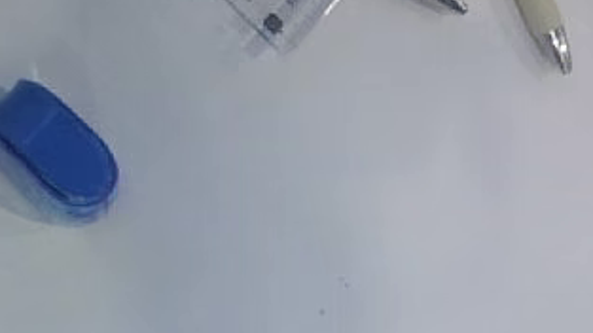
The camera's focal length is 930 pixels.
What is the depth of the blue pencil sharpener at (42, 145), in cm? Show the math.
Physical size: about 3.8 cm
Edges: (0, 99), (102, 211)
Size in pixels = sqrt((102 - 0)^2 + (211 - 99)^2) = 151 px
Distance from the camera = focal length * physical size / size in pixels = 930 * 3.8 / 151 = 23.4 cm
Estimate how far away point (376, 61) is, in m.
0.30
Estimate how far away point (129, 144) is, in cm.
27.0
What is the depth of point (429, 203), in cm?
30.8
